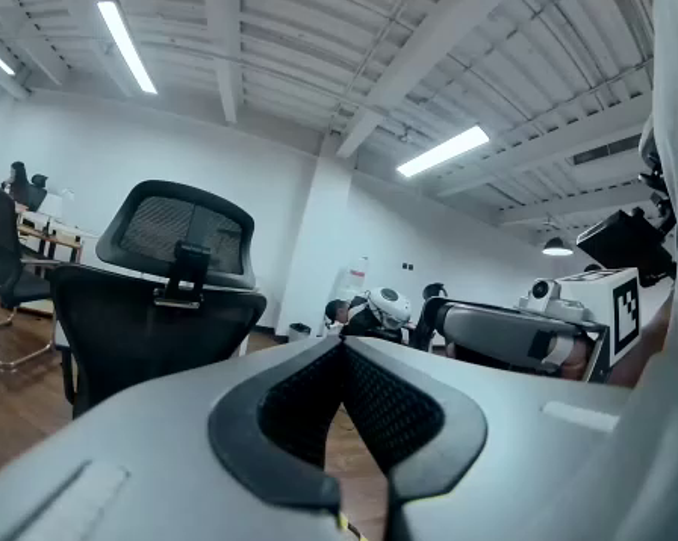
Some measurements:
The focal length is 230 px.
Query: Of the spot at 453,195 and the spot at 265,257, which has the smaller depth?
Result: The spot at 265,257 is nearer the lens.
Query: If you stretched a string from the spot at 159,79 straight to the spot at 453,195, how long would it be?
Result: 5.11 metres
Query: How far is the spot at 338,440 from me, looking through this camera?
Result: 1.56 metres from the camera.
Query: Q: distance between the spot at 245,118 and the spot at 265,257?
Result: About 1.94 metres apart.
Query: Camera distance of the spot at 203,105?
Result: That's 2.29 metres.
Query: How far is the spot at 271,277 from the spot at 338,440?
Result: I'd say 2.04 metres.
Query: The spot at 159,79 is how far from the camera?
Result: Around 1.91 metres.
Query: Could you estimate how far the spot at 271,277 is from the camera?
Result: 2.97 metres from the camera.
